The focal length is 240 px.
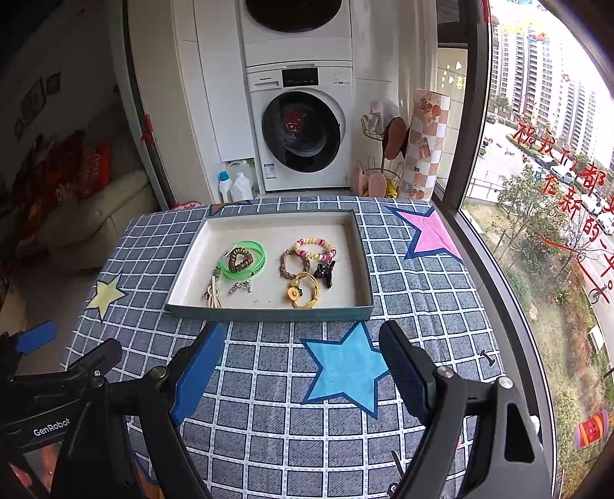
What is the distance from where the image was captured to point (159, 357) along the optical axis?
27.7 centimetres

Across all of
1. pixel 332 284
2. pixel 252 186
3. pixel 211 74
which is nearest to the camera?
pixel 332 284

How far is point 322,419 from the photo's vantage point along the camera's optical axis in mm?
220

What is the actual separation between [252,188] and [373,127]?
0.889 m

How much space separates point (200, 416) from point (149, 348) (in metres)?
0.136

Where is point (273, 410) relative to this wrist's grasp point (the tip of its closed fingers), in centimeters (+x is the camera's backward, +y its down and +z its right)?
(-10.2, 13.3, -3.2)

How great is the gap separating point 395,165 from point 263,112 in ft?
2.940

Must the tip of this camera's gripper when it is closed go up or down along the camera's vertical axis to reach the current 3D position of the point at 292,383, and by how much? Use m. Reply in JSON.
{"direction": "down", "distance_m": 0.106}

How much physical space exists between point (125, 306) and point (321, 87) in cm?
133.9

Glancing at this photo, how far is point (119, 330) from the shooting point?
1.004 feet

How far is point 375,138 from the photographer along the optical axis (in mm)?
1145

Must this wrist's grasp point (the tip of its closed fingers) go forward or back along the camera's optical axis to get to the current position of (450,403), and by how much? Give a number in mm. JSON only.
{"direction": "back", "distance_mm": 74}

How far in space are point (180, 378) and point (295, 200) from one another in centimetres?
47.1

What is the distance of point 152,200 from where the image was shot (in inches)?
48.96

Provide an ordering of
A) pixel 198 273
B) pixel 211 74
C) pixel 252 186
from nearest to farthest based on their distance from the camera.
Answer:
pixel 198 273, pixel 211 74, pixel 252 186

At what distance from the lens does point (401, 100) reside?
3.435 ft

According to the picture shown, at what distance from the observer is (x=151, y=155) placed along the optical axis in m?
1.013

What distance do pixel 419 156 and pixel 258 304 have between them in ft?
3.173

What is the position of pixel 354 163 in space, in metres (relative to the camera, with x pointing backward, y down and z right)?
(-1.409, -0.639, 0.349)

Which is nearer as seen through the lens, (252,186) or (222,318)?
(222,318)

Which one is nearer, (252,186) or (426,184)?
(426,184)

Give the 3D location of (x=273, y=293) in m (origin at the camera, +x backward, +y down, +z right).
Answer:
(-0.341, 0.046, -0.039)

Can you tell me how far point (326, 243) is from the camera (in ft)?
1.306

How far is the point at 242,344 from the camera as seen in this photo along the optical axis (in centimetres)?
29.1

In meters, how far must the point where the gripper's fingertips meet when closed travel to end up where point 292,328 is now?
0.184

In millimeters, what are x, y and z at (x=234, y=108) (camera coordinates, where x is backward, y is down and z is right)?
(-1148, -912, -391)

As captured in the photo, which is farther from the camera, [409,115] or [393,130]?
[409,115]
